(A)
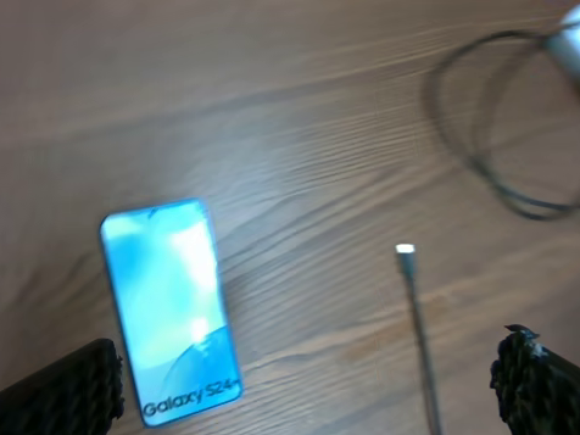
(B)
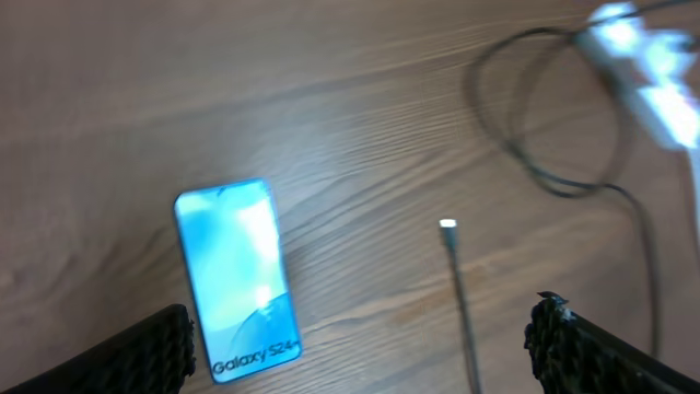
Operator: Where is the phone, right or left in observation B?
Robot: Left
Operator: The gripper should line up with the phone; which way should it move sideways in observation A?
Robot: Left
